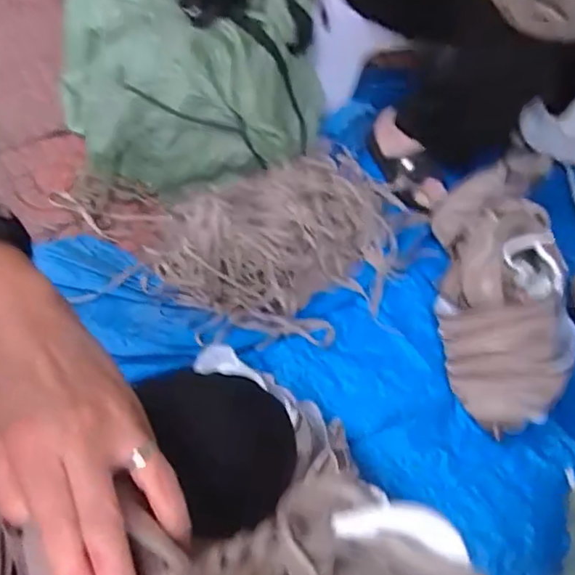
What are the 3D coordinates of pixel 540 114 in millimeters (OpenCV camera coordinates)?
(457, -305, 1133)

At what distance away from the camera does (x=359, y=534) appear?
0.247 metres

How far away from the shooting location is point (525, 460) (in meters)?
0.838

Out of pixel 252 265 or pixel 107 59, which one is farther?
pixel 107 59

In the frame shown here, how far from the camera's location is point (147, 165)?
3.782 ft

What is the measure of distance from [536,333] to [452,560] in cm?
62.3

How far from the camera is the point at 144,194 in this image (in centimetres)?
115.9

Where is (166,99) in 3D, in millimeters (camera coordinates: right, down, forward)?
(-217, -323, 1047)

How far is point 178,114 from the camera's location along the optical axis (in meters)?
1.054

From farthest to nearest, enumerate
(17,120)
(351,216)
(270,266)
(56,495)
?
(17,120)
(351,216)
(270,266)
(56,495)

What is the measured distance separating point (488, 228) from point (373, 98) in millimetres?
480

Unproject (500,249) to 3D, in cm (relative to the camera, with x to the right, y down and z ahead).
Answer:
(29.5, -4.7, 83.4)

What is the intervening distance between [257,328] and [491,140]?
616mm

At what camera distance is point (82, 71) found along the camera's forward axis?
42.86 inches

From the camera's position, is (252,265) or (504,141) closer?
(252,265)

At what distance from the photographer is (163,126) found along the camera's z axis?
105.9cm

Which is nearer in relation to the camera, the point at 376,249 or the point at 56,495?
the point at 56,495

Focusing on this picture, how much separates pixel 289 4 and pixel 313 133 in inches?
9.95

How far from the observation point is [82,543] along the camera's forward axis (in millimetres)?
233

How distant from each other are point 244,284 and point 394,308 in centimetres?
27.1

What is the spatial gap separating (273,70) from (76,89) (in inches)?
14.45

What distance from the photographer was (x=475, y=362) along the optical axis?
0.837m

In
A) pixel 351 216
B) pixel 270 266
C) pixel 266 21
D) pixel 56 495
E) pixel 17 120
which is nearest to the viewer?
pixel 56 495
